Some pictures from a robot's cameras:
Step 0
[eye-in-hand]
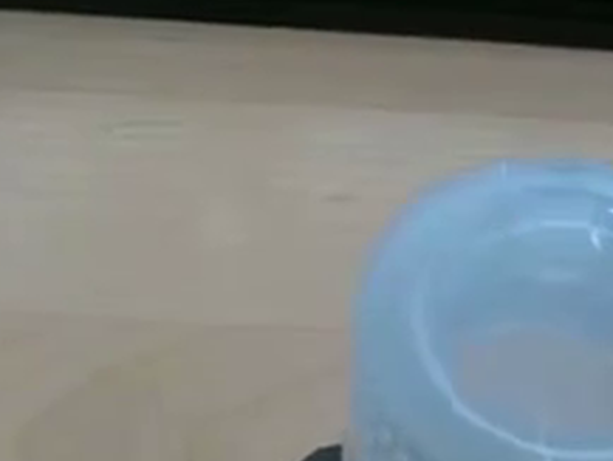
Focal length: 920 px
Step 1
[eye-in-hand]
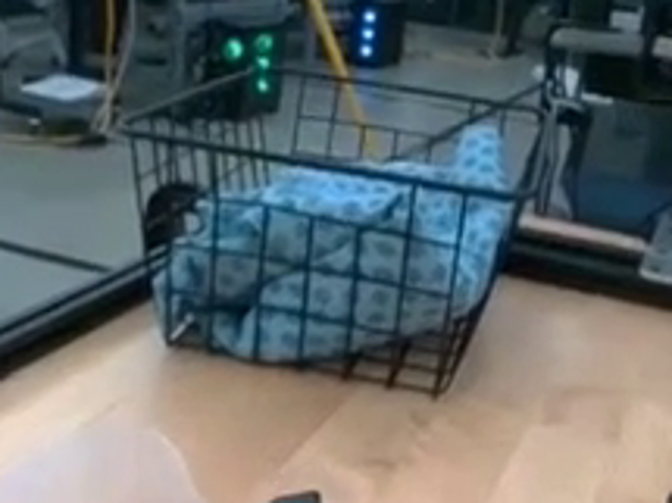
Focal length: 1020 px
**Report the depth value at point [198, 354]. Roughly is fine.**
57 cm

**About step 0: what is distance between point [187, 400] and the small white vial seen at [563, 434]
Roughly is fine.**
7 cm

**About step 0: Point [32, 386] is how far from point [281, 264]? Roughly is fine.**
4 cm

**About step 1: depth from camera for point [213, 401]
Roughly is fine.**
52 cm

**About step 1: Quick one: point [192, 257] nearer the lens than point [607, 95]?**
yes

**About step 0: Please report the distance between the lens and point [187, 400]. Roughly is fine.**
13 cm

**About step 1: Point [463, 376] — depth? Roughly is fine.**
58 cm

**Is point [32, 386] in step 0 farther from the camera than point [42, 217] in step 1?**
no

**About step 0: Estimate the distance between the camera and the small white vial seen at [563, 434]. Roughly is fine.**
7 cm

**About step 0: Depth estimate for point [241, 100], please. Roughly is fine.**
17 cm

